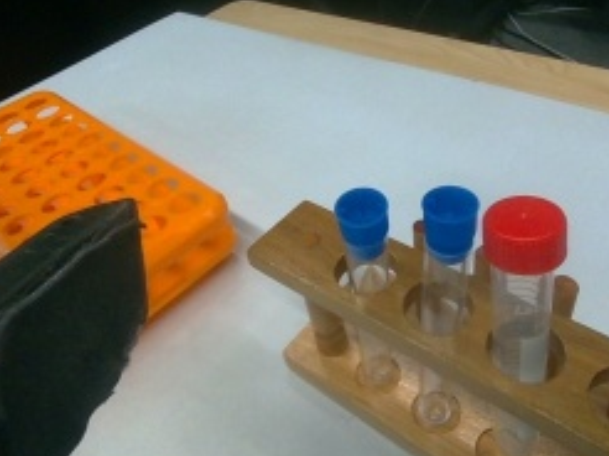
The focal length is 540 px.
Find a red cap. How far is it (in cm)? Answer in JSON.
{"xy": [523, 221], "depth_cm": 13.4}
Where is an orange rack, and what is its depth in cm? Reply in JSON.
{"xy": [33, 162], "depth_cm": 34.3}
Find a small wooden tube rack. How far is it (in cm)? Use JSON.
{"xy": [600, 368], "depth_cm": 15.2}
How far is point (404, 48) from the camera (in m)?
0.55
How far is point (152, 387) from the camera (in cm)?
26.4
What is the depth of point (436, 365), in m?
0.17
